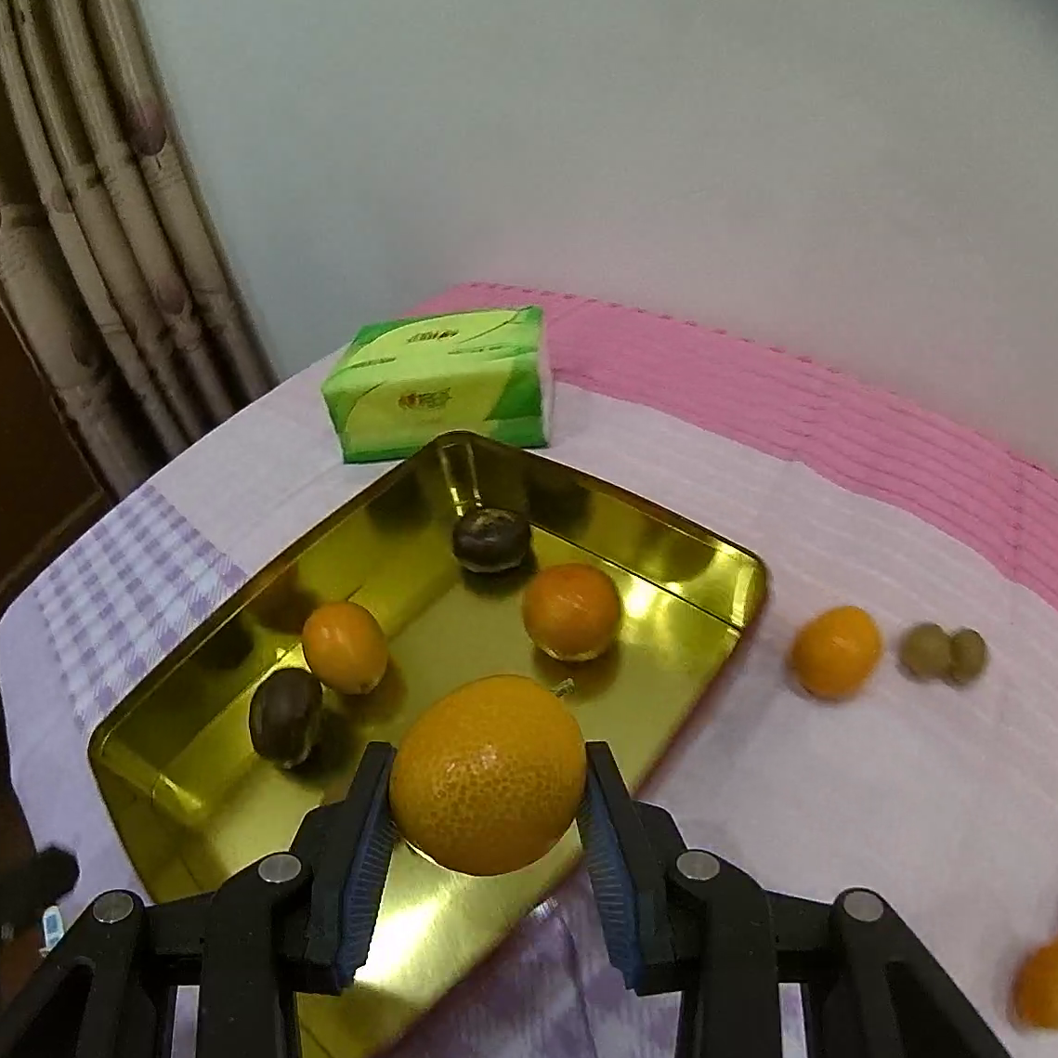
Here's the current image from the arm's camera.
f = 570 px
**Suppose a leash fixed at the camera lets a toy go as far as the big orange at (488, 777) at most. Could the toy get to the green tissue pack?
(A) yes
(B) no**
(B) no

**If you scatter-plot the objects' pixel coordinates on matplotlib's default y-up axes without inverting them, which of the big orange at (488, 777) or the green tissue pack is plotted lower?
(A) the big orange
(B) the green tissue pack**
(B) the green tissue pack

